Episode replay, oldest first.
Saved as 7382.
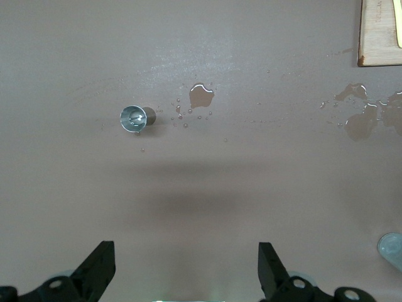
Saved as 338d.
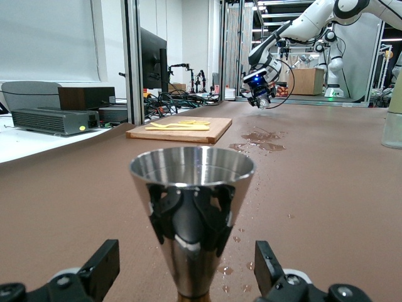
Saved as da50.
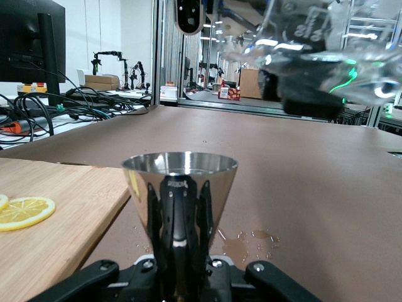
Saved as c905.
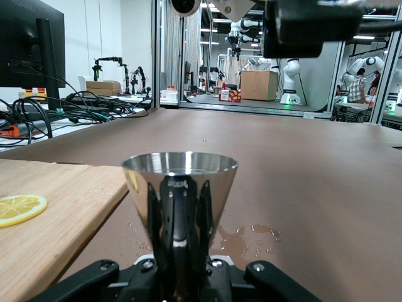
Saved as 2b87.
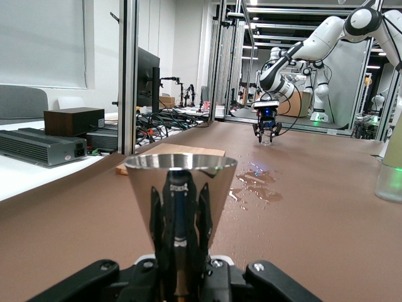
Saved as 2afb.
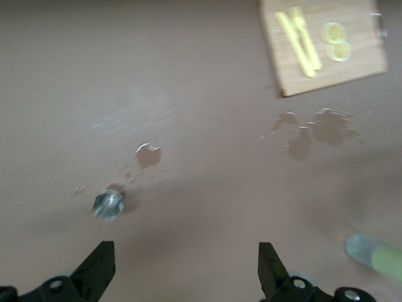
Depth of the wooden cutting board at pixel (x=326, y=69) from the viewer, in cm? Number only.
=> 61.1
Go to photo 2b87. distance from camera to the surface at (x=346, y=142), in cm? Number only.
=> 144.1
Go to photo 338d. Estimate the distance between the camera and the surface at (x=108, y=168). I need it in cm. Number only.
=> 42.1
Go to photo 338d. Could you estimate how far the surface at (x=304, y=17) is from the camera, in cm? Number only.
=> 97.5
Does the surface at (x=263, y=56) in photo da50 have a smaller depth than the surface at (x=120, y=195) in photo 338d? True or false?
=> True
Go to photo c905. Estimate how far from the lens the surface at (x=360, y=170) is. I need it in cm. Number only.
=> 48.6
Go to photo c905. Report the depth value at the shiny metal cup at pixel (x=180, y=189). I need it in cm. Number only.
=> 8.1
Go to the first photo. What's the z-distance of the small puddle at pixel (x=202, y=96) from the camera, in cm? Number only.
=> 54.0
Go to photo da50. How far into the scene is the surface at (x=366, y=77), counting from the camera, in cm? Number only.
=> 18.3
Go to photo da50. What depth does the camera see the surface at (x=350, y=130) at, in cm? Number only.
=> 110.7
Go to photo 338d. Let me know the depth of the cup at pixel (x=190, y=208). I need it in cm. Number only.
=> 8.2
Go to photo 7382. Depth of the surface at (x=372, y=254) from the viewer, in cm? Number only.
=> 62.5
